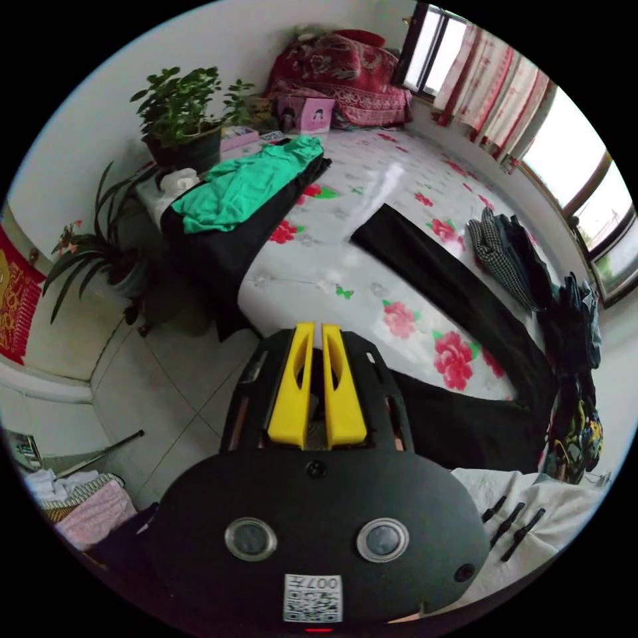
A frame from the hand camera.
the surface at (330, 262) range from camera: 39.2 cm.
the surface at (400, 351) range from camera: 34.7 cm.
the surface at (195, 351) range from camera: 99.5 cm.
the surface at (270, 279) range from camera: 35.6 cm.
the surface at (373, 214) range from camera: 45.3 cm.
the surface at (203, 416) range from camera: 88.9 cm.
